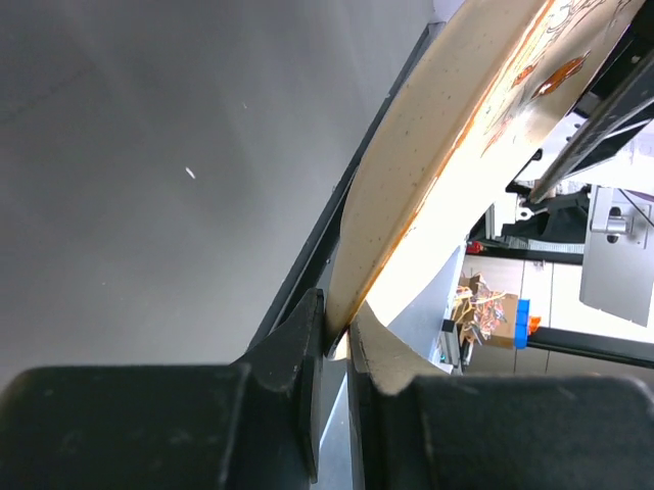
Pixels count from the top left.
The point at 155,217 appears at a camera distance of 19.5 centimeters.
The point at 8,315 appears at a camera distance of 14.2 centimeters.
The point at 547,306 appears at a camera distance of 397.4 centimeters.
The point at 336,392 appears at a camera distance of 39.7 centimeters.
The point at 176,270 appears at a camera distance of 21.0 centimeters.
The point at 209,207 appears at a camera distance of 22.8 centimeters.
